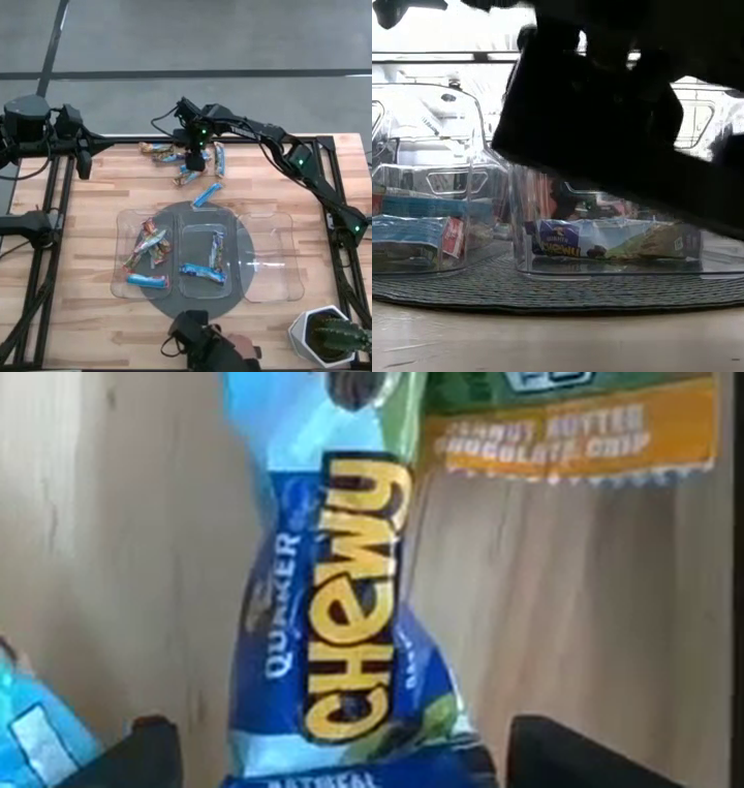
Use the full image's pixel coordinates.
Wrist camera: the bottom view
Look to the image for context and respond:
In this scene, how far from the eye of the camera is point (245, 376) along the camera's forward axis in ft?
0.348

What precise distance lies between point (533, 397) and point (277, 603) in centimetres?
4.4

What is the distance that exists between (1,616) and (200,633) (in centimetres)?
2.9

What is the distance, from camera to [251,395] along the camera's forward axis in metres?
0.105

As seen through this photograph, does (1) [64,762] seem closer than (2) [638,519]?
Yes

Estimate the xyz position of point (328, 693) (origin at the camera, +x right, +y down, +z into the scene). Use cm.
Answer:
(-0.5, 1.3, 9.9)

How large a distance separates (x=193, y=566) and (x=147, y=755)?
1.57 inches

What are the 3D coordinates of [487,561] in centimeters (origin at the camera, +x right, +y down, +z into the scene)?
(1.7, -0.3, 13.0)

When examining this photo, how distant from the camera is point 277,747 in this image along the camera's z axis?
9.9cm

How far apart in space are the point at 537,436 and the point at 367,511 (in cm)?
2.9

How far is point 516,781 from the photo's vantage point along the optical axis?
0.347ft

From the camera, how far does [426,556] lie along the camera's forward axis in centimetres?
12.8

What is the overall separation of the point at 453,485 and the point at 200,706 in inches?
1.93

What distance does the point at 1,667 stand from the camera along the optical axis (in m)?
0.098

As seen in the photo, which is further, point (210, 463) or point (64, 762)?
point (210, 463)

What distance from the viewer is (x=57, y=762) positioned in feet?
0.316

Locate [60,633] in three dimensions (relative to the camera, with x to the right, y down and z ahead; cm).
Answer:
(-4.5, 0.8, 12.0)

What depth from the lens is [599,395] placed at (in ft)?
0.369

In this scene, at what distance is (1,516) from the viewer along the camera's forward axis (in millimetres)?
120

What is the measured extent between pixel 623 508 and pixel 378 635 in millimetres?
51

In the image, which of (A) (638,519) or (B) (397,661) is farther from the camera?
(A) (638,519)
